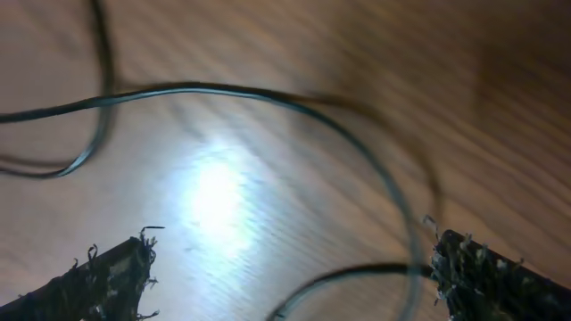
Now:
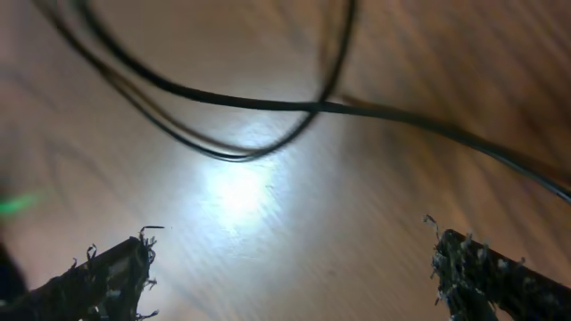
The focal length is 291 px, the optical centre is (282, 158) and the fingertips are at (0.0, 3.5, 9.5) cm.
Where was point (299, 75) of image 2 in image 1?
[81, 78]
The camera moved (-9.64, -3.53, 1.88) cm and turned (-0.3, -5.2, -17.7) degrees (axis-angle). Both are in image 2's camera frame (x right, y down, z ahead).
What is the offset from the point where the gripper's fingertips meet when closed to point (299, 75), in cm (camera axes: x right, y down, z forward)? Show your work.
In image 1: (81, 78)
Lens distortion: small
Without the rotation = (81, 78) rotated by (0.3, 5.2, 17.7) degrees = (149, 30)
Shift in x = 149 - 299 = -150 px
Pixels from centre = 149 - 282 = -133 px
Depth = (focal length * move right - pixels from centre * move ahead) / shift = (291 * (-9.64) - (-133) * 1.88) / (-150) = (-2805.24 - (-250.04)) / (-150) = -2555.2 / (-150) = 17.0 cm
Right of the camera = (x - centre x) * depth / focal length = (299 - 282) * 17.0 / 291 = 1.0 cm
Down from the camera = (y - centre y) * depth / focal length = (75 - 158) * 17.0 / 291 = -4.8 cm
From the fingertips = (right, down, depth) - fingertips = (1.0, -4.8, 17.0) - (0.0, 3.5, 9.5) = (1.0, -8.3, 7.5) cm
Between the fingers? no
